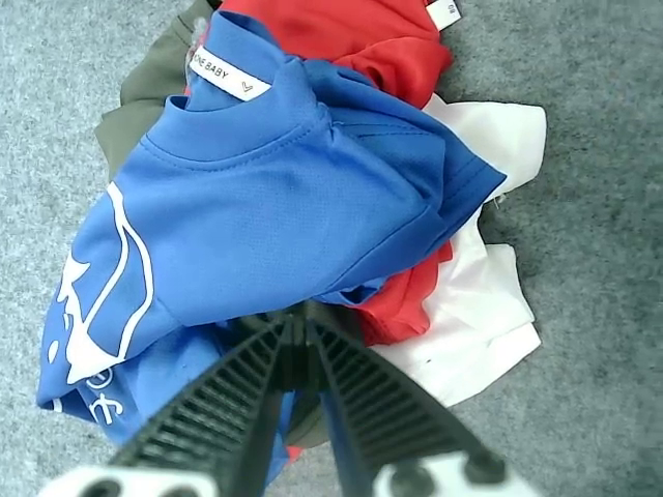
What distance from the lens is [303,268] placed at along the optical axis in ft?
0.59

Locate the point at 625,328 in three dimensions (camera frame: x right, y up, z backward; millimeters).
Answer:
(158, -43, -252)

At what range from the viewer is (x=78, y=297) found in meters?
0.21

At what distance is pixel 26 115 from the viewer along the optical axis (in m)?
0.33

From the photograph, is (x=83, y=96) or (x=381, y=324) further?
(x=83, y=96)

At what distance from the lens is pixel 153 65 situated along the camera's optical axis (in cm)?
26.3

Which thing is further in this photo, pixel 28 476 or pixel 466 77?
pixel 28 476

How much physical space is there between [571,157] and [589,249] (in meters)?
0.05

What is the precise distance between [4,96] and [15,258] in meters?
0.12

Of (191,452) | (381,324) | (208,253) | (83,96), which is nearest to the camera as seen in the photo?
(191,452)

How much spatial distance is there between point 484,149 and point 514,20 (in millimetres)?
87

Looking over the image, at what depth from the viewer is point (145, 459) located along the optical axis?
8.1 cm

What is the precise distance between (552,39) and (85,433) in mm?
384

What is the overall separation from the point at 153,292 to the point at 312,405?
101 mm

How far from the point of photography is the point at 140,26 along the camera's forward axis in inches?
12.29

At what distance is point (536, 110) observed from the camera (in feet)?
0.77

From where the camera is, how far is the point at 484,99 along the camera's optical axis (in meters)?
0.27

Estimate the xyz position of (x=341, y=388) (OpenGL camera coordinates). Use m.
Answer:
(0.002, -0.030, -0.102)

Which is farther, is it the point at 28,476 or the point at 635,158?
the point at 28,476

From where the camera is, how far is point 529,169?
0.777ft

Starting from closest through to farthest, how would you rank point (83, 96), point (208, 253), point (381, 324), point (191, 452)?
point (191, 452)
point (208, 253)
point (381, 324)
point (83, 96)

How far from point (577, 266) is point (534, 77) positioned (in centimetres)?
10.7

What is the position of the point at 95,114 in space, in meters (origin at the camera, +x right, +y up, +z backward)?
(-0.160, 0.092, -0.320)
